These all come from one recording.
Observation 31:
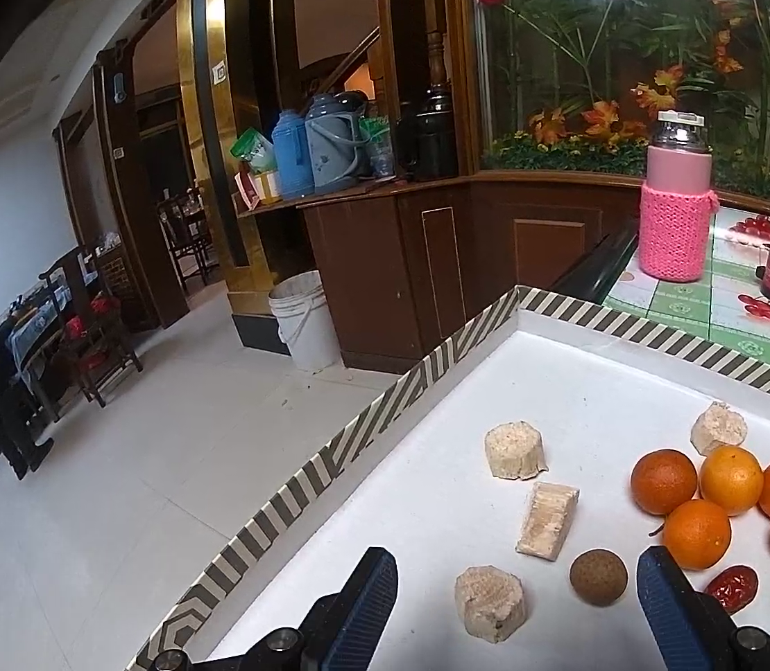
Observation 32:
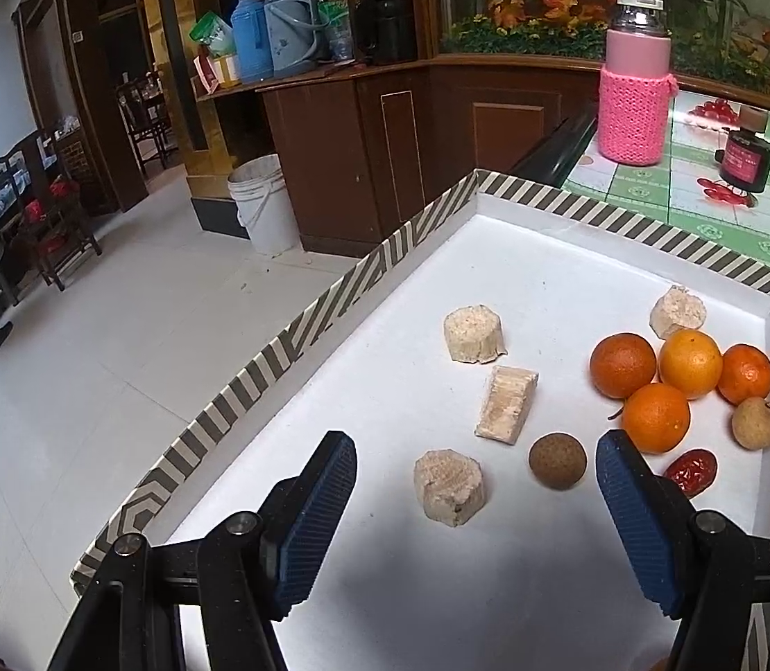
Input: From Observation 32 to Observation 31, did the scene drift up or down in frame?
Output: down
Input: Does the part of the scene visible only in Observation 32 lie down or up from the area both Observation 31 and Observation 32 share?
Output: down
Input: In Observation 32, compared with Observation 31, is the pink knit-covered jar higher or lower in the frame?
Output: higher
